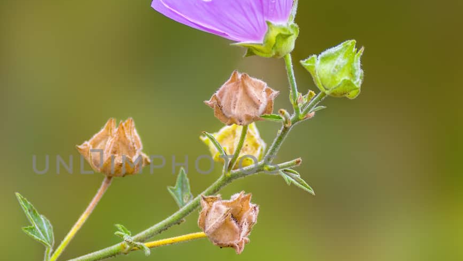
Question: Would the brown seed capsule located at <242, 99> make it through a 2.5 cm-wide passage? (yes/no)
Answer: yes

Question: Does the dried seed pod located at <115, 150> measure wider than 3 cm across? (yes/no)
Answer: no

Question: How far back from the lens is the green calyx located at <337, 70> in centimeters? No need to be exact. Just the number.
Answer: 16

